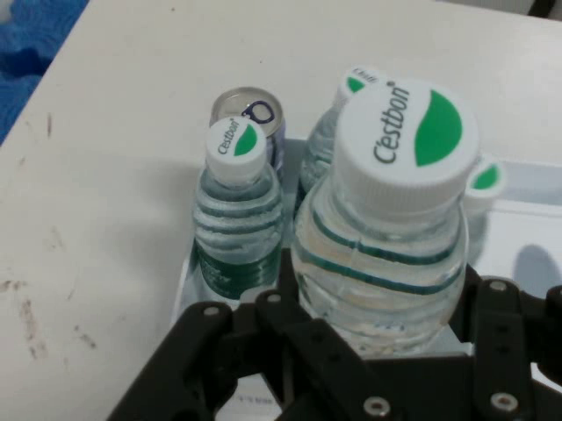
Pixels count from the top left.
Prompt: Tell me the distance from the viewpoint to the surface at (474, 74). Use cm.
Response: 58.4 centimetres

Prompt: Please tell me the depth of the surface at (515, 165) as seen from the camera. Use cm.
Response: 41.5 centimetres

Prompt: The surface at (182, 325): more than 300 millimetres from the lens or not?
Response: no

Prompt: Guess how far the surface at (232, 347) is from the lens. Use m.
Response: 0.136 metres

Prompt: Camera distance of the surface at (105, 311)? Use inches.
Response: 16.4 inches

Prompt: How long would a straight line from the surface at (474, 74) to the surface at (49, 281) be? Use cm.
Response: 47.2 centimetres

